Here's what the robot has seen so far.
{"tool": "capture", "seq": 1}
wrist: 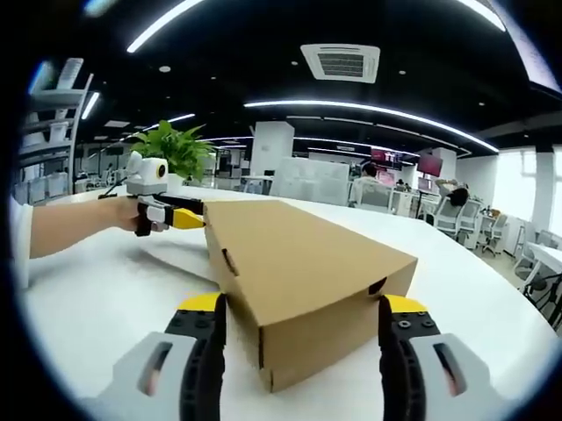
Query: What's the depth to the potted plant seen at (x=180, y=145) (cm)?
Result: 55.9
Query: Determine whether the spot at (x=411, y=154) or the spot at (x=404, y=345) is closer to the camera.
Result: spot at (x=404, y=345)
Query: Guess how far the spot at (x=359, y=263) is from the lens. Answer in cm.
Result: 12.8
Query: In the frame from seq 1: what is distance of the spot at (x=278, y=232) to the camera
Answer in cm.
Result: 18.3
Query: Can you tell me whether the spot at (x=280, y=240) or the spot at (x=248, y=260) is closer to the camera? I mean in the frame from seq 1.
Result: spot at (x=248, y=260)
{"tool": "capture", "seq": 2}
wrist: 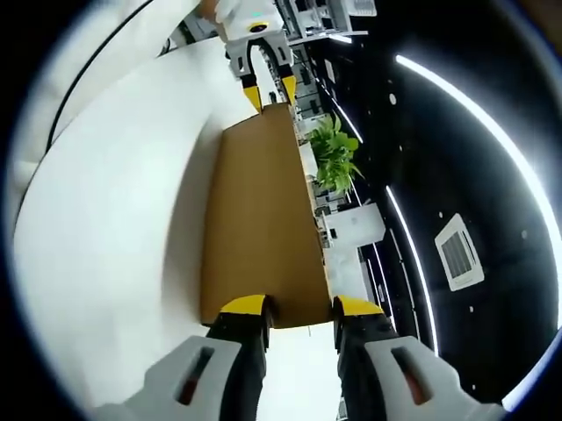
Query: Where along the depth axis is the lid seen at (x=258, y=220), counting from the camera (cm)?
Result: 15.7
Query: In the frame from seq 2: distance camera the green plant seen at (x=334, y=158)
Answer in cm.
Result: 76.7
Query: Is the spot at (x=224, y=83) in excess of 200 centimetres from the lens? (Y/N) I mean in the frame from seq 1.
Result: Y
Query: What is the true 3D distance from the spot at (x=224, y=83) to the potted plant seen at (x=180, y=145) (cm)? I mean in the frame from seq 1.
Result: 311.8
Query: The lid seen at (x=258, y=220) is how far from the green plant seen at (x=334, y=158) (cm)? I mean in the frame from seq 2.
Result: 68.8
